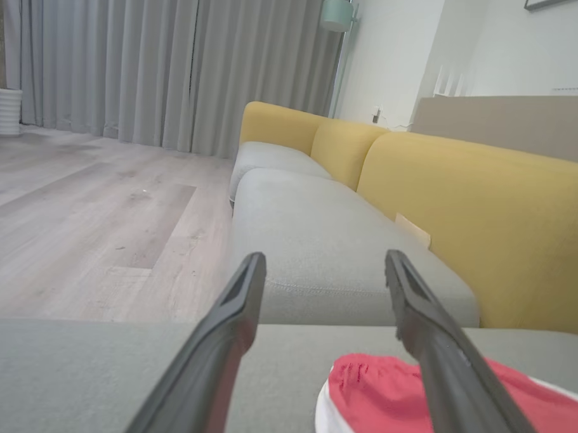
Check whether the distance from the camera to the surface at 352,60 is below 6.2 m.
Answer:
yes
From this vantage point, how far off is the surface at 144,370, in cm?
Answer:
29.8 cm
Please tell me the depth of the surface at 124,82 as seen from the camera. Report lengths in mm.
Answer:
3270 mm
